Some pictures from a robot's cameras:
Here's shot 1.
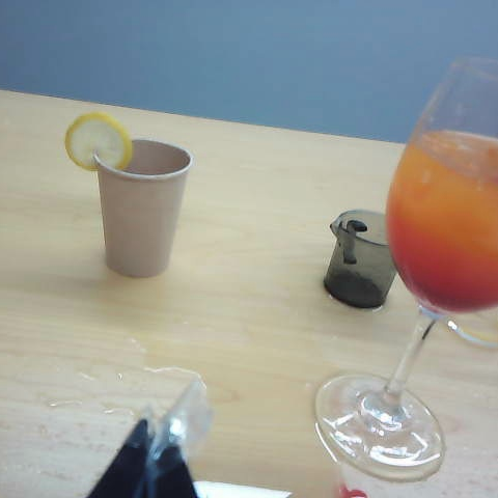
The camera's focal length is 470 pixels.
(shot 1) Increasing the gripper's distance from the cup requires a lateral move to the right.
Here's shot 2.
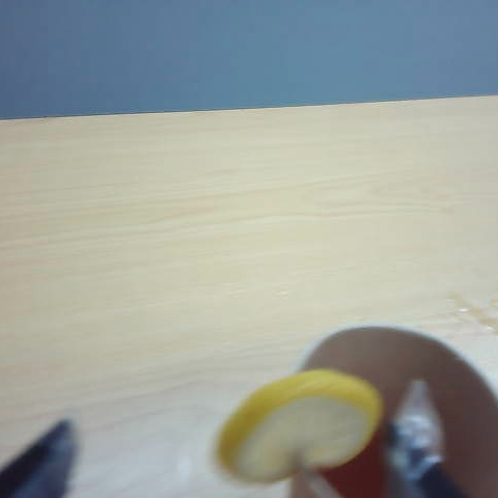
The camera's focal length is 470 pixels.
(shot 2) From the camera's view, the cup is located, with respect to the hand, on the right.
